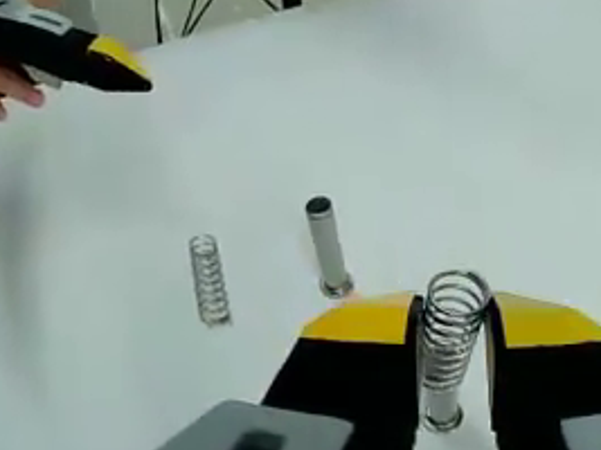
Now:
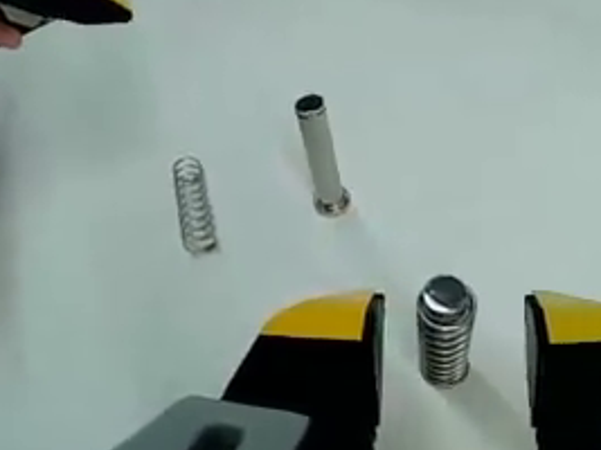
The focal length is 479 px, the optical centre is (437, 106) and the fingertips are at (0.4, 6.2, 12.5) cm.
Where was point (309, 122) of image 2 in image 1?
[318, 222]
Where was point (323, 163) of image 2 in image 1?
[330, 255]
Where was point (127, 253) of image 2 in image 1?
[145, 316]
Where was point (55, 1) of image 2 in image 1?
[77, 67]
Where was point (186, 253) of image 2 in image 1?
[202, 323]
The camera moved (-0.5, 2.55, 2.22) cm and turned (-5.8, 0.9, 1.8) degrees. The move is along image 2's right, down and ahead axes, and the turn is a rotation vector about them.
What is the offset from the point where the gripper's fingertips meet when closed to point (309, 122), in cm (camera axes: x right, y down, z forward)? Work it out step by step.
Same point in image 1: (318, 222)
Lens distortion: too large to triangulate
Estimated depth ≈ 19.1 cm
Right of the camera = (x − centre x) × depth / focal length = (309 − 437) × 19.1 / 479 = -5.1 cm
Down from the camera = (y − centre y) × depth / focal length = (122 − 106) × 19.1 / 479 = 0.6 cm
Offset = (right, down, depth) − fingertips = (-5.1, 0.6, 19.1) − (0.4, 6.2, 12.5) = (-5.5, -5.6, 6.6) cm
Between the fingers? no
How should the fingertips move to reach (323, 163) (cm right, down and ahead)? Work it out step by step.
Same point in image 1: (330, 255)
Lens distortion: too large to triangulate
Estimated depth ≈ 20.4 cm
Right of the camera ≈ -5.0 cm
Down from the camera ≈ 2.5 cm
Offset = (right, down, depth) − fingertips = (-5.0, 2.5, 20.4) − (0.4, 6.2, 12.5) = (-5.4, -3.7, 7.9) cm
Between the fingers? no
